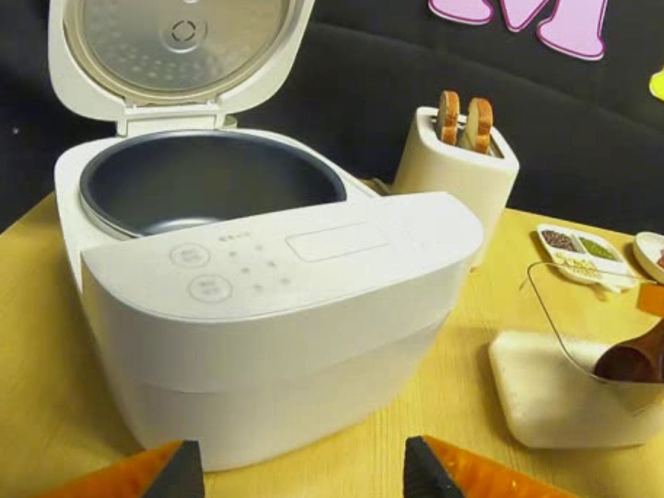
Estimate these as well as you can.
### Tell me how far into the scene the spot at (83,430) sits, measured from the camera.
approx. 27.0 cm

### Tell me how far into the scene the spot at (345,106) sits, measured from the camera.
approx. 74.8 cm

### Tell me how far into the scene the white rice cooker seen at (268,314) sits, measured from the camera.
approx. 17.2 cm

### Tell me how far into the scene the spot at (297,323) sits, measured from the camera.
approx. 18.1 cm

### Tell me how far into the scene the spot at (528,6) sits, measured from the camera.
approx. 64.4 cm

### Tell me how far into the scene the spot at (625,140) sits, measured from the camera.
approx. 78.1 cm

